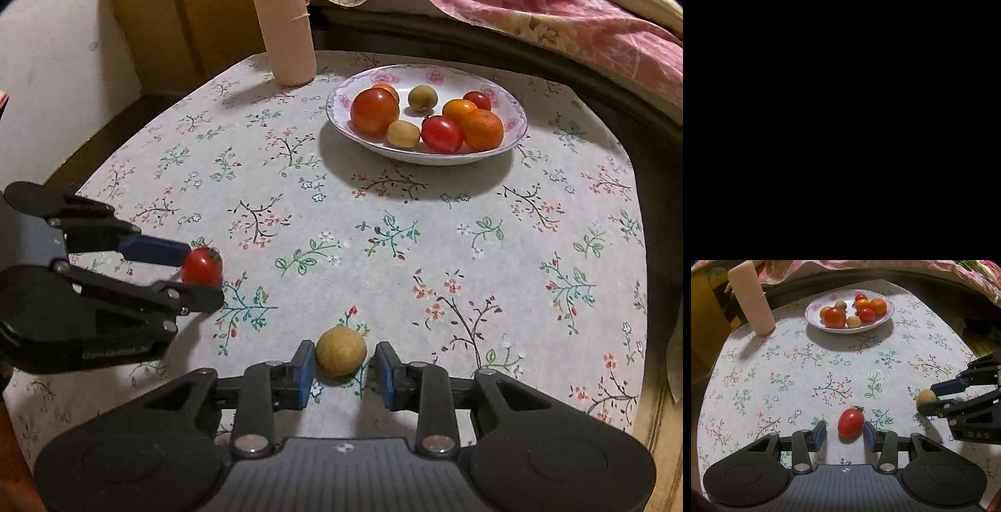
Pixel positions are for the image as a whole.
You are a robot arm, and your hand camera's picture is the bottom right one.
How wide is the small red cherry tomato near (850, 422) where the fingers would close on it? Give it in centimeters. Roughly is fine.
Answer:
3 centimeters, roughly.
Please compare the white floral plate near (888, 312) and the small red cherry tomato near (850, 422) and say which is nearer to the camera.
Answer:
The nearer one is the small red cherry tomato.
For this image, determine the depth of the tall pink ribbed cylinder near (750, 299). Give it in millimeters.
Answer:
About 200 millimeters from the camera.
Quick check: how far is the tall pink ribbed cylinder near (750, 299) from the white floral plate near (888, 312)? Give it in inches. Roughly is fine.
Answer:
About 11 inches.
